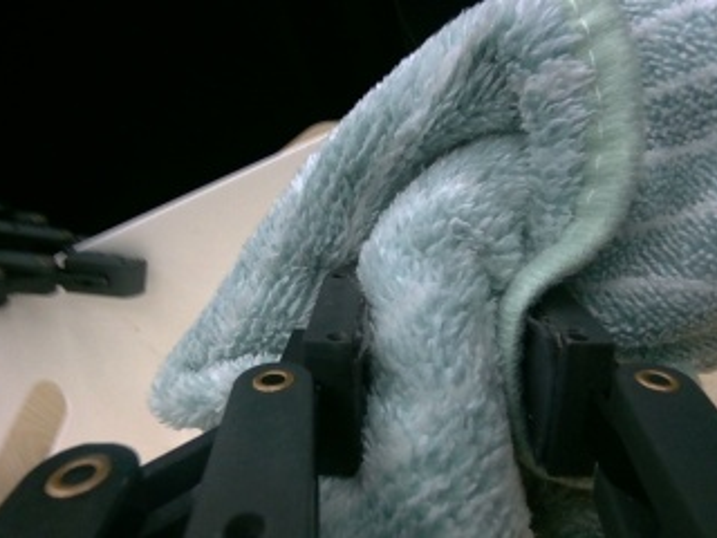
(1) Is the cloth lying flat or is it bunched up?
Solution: The cloth is bunched up and folded.
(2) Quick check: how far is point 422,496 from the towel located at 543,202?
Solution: 5.1 cm
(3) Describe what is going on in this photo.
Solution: A black gripper with brass-coloured rings at its joints is holding a fluffy, pale blue-green cloth between its two fingers. Below the cloth is a light-coloured surface, and another black mechanical part reaches in from the left. The background beyond the surface is very dark.
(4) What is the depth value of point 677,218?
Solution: 7.8 cm
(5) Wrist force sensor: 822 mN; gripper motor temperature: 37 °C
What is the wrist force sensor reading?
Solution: 822 mN
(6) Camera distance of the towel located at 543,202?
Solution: 8.1 cm
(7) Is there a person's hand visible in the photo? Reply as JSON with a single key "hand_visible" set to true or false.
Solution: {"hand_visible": false}
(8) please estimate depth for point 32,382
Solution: 25.7 cm
